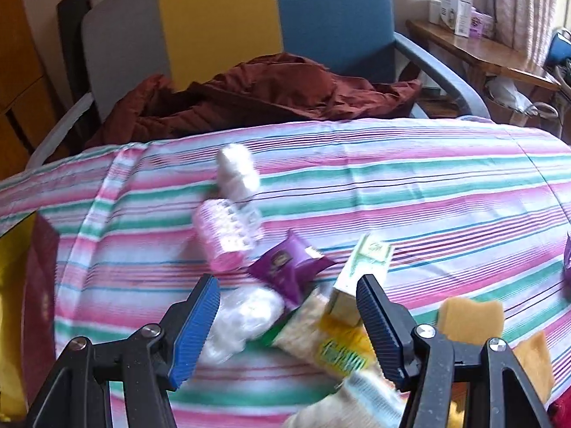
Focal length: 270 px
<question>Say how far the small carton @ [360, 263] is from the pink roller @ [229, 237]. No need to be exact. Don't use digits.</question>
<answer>One hundred twelve millimetres.</answer>
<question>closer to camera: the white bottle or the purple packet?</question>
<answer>The purple packet.</answer>
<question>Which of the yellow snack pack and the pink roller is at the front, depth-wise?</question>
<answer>The yellow snack pack.</answer>
